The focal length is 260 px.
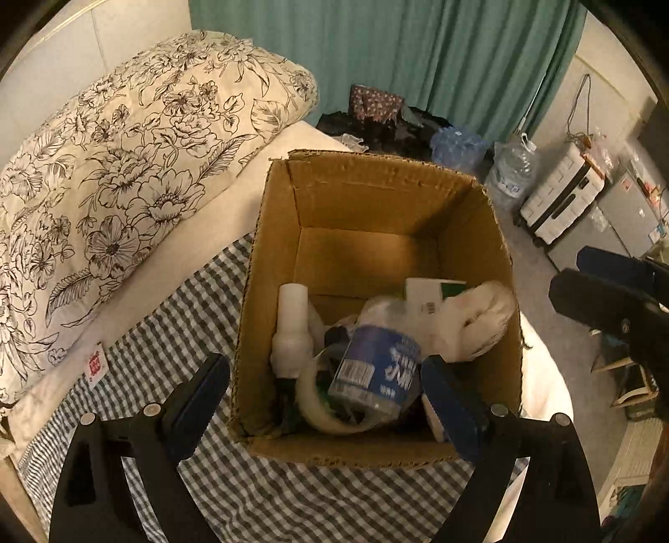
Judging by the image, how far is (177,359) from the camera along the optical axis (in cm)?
27.6

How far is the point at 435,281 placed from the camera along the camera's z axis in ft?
0.783

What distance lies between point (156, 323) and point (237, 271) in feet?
0.461

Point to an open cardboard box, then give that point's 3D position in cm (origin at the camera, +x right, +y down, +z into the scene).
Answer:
(272,258), at (-5.2, -2.5, 23.7)

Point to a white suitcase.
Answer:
[560, 196]

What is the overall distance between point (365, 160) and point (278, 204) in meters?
0.097

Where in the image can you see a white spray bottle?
(292,329)

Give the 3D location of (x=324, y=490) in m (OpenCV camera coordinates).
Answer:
(-0.003, 0.233, 0.223)

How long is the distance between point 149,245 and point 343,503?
16.92 inches

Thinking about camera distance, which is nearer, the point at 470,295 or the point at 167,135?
the point at 470,295

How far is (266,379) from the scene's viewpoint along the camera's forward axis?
0.707ft

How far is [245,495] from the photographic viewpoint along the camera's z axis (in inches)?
8.42

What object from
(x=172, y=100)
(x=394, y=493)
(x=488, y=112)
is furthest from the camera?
(x=488, y=112)

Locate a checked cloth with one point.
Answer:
[175, 334]

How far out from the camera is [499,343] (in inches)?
7.20

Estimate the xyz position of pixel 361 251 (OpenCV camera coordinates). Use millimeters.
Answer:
(44, -44, 330)

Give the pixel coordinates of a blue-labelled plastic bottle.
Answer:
[376,367]

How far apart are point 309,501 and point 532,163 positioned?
4.887 feet

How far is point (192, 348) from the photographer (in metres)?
0.281

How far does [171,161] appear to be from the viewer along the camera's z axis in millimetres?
292

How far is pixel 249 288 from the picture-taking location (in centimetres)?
18.9

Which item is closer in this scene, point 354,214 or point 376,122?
point 354,214

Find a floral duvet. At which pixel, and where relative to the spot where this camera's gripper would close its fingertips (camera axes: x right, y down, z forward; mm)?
(125,167), offset (-299, -209, 131)
